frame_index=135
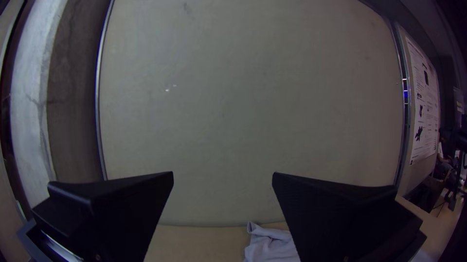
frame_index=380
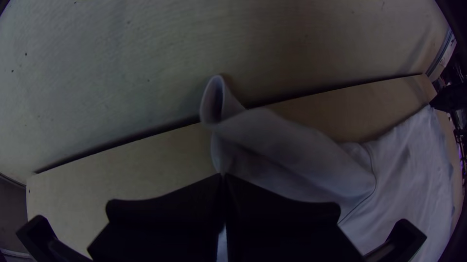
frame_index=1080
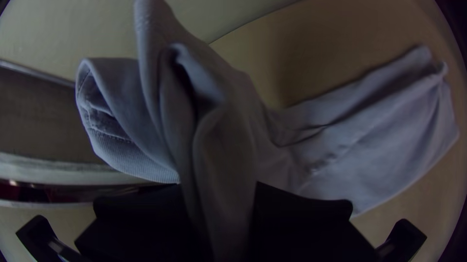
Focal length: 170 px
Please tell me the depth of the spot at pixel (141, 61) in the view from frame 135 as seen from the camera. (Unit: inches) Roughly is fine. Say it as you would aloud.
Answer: Eighteen inches
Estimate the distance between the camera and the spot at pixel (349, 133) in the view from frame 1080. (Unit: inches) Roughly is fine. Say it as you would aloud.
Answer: Seven inches
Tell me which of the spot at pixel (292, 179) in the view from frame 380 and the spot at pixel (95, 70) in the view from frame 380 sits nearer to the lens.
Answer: The spot at pixel (95, 70) in the view from frame 380
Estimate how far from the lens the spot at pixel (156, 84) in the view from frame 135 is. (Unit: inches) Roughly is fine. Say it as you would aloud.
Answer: Nineteen inches
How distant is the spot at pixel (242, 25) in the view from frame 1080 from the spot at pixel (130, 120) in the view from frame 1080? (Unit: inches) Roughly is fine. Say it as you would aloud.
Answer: Fourteen inches
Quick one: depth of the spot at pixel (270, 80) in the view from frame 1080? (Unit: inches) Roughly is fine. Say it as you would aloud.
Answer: Eleven inches
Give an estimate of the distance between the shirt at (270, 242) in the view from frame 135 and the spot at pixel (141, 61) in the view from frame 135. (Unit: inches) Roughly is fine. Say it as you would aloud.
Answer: Twenty-seven inches
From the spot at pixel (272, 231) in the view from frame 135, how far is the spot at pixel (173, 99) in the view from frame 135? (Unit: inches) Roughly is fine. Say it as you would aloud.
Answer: Twenty inches
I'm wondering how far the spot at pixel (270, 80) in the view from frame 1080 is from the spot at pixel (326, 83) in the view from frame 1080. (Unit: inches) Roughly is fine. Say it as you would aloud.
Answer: Four inches
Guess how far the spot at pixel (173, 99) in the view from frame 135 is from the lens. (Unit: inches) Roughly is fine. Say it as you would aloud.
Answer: Nineteen inches
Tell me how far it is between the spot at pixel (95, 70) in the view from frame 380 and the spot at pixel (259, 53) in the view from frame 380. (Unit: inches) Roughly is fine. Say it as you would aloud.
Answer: Five inches
